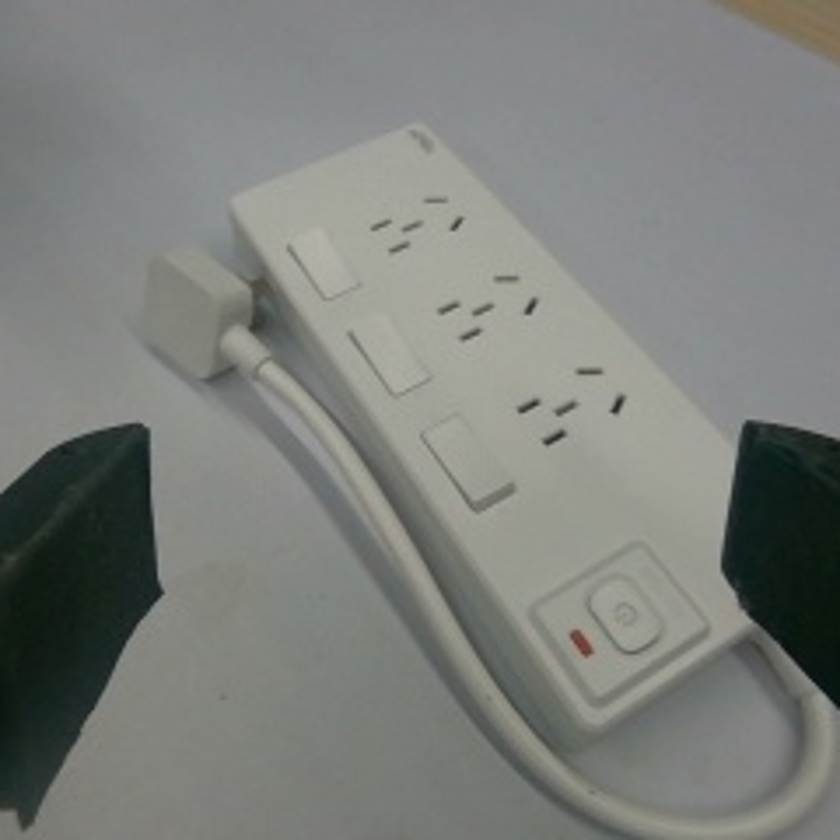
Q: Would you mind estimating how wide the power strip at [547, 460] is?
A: 8.9 centimetres
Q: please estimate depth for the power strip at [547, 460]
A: 21.6 centimetres
